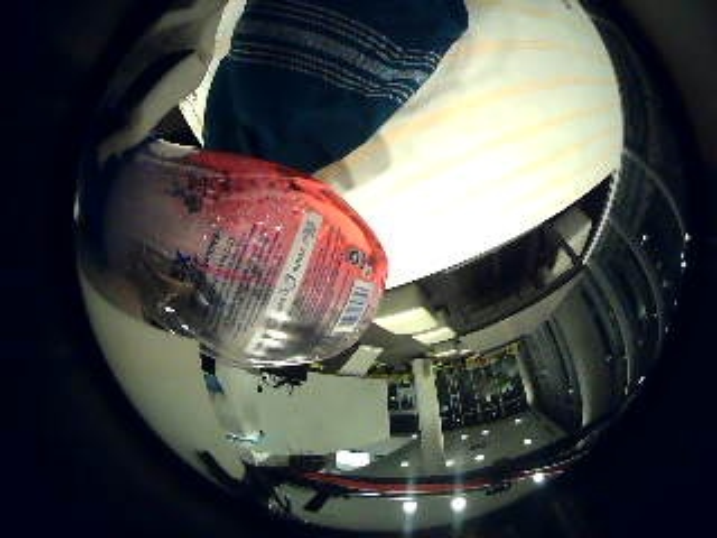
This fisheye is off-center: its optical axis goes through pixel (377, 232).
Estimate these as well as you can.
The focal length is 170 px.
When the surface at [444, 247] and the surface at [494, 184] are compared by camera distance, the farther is the surface at [444, 247].
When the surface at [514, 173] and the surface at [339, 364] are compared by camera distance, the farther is the surface at [339, 364].
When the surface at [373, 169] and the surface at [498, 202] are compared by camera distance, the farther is the surface at [498, 202].
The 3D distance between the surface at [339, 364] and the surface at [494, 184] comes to four thousand fourteen millimetres.
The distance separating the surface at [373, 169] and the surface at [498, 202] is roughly two hundred twenty-seven millimetres.
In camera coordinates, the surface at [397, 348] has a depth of two thousand nine hundred eighty-five millimetres.
